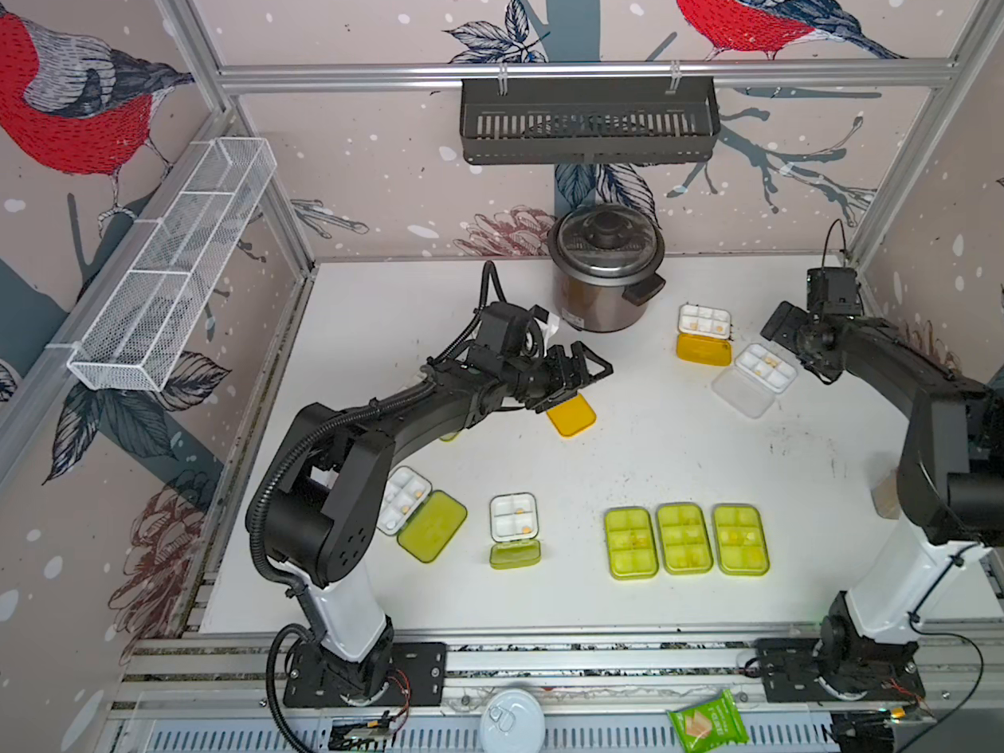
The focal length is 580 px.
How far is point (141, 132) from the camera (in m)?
0.811
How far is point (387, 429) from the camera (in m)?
0.527
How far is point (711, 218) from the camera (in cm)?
120.9
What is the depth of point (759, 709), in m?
0.728
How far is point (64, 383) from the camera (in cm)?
63.4
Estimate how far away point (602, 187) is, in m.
1.163
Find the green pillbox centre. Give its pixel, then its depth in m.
(630, 539), 0.853 m
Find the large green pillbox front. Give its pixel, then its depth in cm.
(684, 534), 85.9 cm
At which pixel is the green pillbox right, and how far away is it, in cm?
(739, 534), 85.8 cm
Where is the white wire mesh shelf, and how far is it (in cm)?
(137, 341), 71.4 cm
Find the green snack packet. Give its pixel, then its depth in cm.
(703, 728), 69.4 cm
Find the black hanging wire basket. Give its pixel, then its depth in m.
(676, 119), 0.958 m
